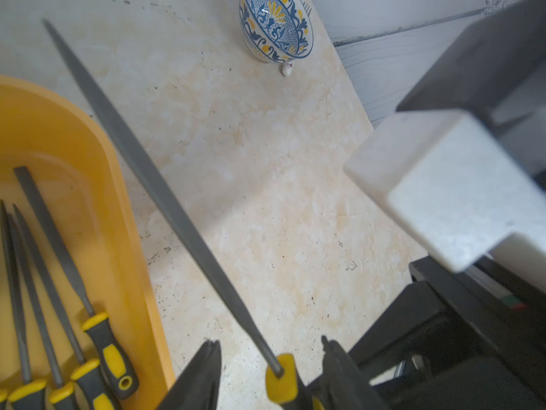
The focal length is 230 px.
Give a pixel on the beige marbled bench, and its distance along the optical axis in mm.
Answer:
(264,195), 301 mm

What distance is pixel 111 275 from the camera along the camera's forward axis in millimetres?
171

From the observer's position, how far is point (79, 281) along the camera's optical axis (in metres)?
0.16

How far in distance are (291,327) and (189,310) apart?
0.431 feet

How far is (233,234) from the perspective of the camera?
25.6 cm

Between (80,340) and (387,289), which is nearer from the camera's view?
(80,340)

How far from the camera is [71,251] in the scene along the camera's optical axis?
0.16 metres

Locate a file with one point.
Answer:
[177, 220]

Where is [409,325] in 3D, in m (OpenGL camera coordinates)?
(0.056, -0.046, -0.095)

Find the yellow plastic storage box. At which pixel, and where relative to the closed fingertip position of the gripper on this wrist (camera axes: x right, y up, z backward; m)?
(119, 212), offset (-0.095, 0.050, -0.049)

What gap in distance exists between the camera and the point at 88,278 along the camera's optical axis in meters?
0.16

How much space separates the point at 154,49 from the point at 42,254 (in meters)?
0.22

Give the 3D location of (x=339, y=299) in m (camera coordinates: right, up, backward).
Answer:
(0.099, -0.133, -0.344)

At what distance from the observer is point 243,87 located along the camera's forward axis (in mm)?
323

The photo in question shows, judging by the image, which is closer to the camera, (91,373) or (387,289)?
(91,373)

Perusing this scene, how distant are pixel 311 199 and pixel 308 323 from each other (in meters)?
0.16

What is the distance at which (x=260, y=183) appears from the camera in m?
0.30

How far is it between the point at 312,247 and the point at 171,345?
211 mm

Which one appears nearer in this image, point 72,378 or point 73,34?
point 72,378

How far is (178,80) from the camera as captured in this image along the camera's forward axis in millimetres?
261
